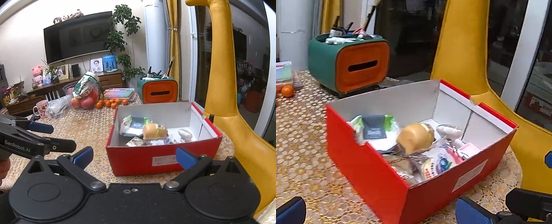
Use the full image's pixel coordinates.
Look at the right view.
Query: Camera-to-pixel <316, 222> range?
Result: 29 cm
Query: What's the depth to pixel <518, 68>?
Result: 107 cm
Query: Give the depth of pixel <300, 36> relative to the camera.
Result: 155 cm
